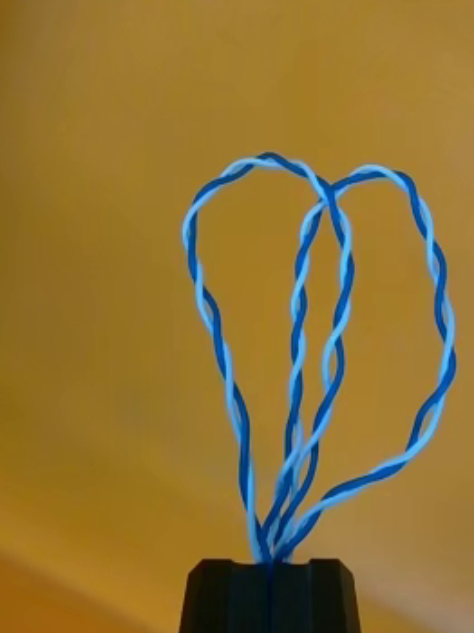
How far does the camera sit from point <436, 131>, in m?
0.179 m
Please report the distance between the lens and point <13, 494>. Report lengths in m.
0.226 m
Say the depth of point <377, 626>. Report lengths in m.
0.227 m
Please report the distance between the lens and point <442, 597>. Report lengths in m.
0.222 m
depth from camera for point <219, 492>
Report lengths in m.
0.219 m
